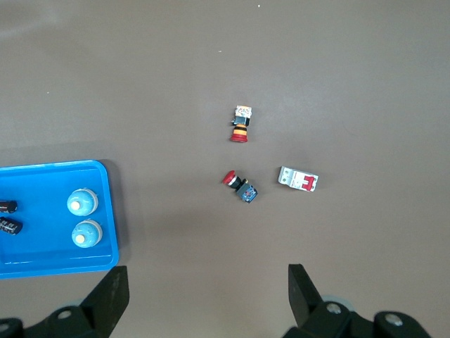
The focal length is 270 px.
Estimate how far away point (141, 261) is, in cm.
66.7
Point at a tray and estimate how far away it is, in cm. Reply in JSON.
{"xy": [43, 250], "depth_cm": 66.7}
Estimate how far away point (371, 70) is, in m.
0.602
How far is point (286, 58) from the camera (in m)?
0.603
